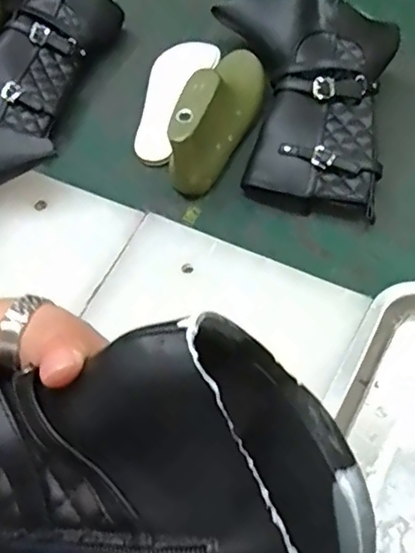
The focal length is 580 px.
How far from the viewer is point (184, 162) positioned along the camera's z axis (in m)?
0.550

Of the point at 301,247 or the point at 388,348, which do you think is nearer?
the point at 388,348

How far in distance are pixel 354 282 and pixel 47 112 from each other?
35.5cm

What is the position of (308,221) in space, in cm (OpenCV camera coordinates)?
(9.6, -5.2, 55.4)

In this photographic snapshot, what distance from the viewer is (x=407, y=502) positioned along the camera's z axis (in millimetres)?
387

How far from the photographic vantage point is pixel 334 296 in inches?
18.13

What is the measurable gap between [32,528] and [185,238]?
12.31 inches

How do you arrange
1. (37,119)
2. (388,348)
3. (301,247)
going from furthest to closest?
(37,119) > (301,247) > (388,348)

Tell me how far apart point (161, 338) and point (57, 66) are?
0.519 metres

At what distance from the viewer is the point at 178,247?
0.497m

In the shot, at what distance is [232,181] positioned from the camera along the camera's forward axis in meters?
0.586

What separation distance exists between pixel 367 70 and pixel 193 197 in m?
0.208

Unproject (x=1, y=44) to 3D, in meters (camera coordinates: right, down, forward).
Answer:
(-0.222, -0.251, 0.638)

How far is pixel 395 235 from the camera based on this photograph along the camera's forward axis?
1.775 feet

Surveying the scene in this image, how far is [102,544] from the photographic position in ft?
0.688

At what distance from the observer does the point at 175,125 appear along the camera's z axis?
52.0 centimetres

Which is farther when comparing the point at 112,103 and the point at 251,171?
the point at 112,103

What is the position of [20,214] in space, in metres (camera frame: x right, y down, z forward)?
(-0.167, -0.055, 0.523)

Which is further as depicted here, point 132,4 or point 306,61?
point 132,4

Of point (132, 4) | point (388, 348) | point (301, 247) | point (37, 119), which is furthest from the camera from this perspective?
point (132, 4)

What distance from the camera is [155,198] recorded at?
0.582 meters

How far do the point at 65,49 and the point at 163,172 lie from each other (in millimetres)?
180

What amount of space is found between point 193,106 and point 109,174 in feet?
0.398
